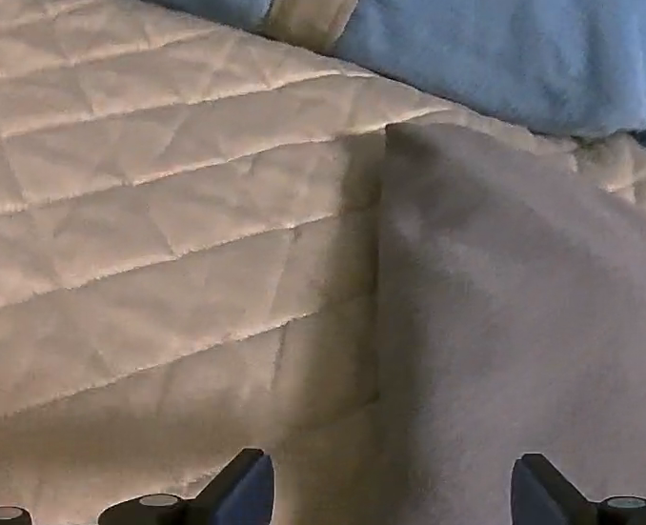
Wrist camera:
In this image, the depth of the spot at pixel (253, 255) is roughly 27.8 cm.
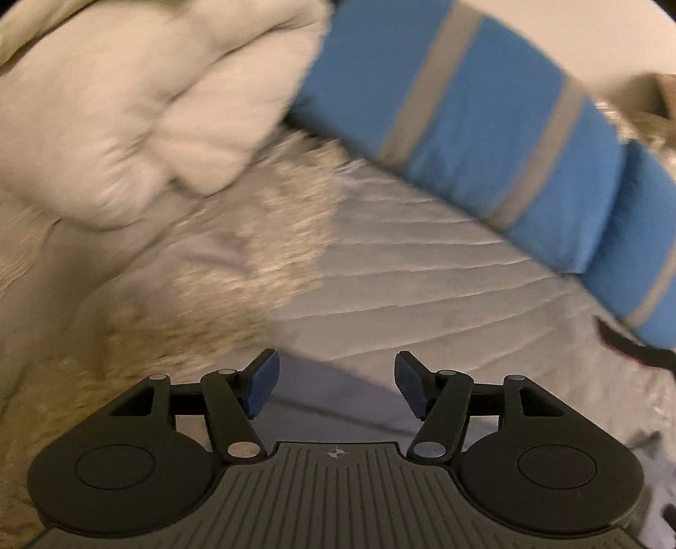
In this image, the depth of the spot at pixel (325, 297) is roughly 30.1 cm.
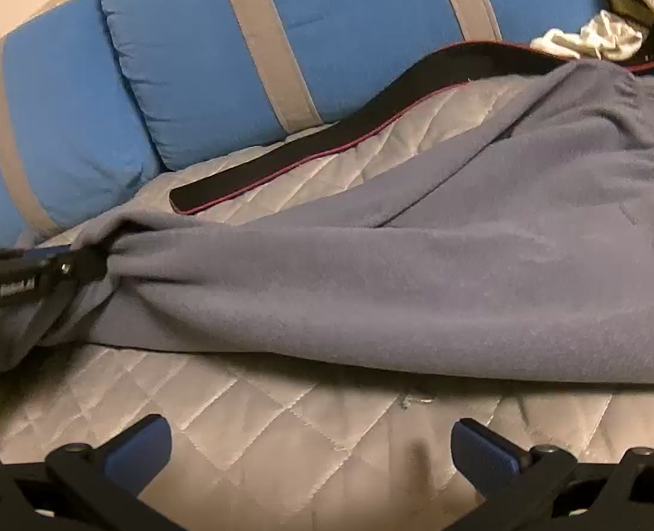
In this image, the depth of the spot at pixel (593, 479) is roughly 7.1 cm.
